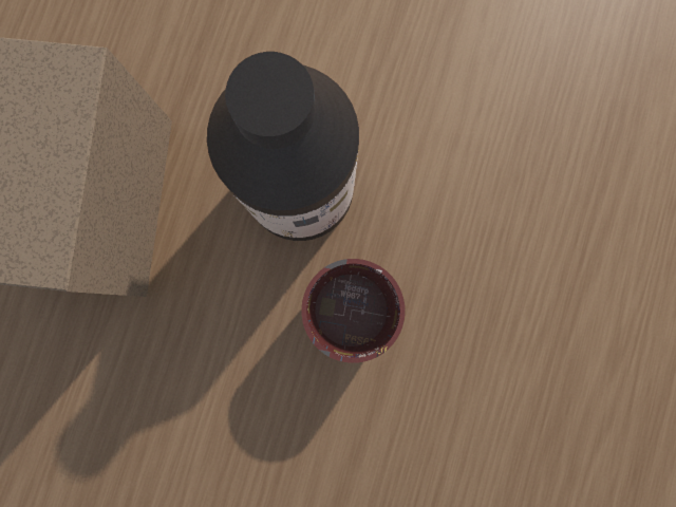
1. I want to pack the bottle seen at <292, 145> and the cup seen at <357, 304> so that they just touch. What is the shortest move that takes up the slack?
2.2 centimetres.
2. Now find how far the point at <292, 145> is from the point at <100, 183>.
10.0 centimetres.
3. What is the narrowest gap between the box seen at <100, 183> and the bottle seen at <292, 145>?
5.0 centimetres.
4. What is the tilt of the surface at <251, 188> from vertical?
36 deg.
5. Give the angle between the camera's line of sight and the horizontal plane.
84 deg.
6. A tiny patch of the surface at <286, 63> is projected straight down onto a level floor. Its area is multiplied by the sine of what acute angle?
90 deg.
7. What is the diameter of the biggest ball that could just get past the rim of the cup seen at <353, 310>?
4.5 centimetres.
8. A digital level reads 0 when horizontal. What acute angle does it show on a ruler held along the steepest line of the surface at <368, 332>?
1 deg.
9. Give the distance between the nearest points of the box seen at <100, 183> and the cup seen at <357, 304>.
9.5 centimetres.
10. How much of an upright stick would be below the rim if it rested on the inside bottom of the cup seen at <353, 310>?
4.5 centimetres.
